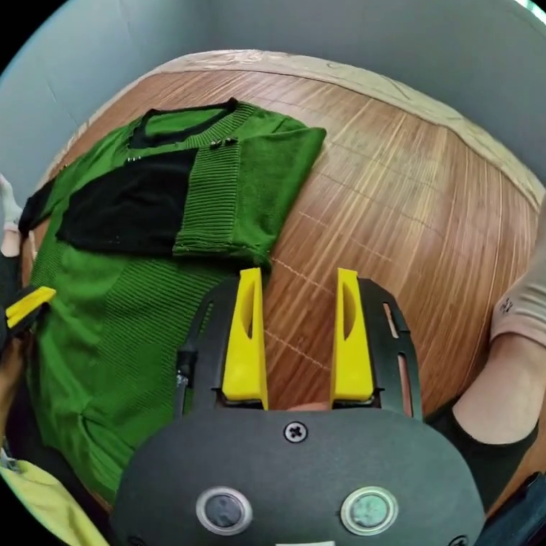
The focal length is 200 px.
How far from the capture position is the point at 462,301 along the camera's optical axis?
162mm

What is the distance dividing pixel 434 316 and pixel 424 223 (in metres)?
0.111

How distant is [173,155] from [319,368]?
1.160 ft

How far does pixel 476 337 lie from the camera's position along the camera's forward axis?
0.147 metres

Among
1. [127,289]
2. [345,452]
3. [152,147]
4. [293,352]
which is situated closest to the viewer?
[345,452]

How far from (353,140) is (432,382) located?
33.1cm

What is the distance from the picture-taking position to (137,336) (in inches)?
8.19

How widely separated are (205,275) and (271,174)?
13.7 cm

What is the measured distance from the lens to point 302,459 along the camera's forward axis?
3.7 cm

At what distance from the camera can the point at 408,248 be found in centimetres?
18.8

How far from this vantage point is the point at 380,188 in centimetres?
21.3

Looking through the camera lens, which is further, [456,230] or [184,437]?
[456,230]

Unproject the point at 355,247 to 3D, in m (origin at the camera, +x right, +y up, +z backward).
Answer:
(0.086, 0.027, -0.198)

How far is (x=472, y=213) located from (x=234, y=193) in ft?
1.079

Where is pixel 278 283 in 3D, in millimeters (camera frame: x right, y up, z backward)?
(5, -10, -201)

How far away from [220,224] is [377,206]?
0.593ft

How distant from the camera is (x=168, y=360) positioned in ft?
0.660

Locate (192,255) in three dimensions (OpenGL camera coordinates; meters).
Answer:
(-0.088, 0.020, -0.210)

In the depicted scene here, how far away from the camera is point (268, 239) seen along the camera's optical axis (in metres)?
0.195

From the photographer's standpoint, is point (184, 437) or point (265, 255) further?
point (265, 255)

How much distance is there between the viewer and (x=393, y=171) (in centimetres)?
21.8

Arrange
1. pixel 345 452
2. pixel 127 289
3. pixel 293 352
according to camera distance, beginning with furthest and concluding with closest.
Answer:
pixel 127 289 > pixel 293 352 > pixel 345 452

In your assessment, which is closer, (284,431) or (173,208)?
(284,431)
